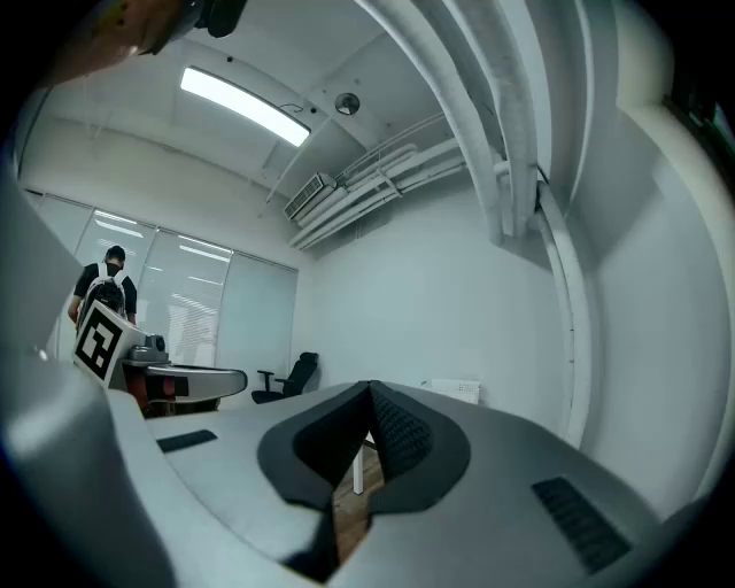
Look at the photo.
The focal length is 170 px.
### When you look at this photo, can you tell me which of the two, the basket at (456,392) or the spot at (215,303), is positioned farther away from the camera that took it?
The spot at (215,303) is deeper.

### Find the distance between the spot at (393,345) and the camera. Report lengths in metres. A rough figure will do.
Depth: 1.67m.

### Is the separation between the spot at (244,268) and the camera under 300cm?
yep

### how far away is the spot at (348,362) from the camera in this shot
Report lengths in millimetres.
It's about 2008mm away.

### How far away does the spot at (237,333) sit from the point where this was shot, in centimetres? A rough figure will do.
The depth is 198cm.

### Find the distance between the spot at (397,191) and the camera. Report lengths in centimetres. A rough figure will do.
163cm or so.

